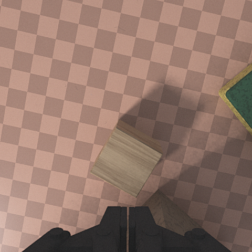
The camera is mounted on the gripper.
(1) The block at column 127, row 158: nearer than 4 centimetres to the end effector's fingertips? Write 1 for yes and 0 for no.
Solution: 0
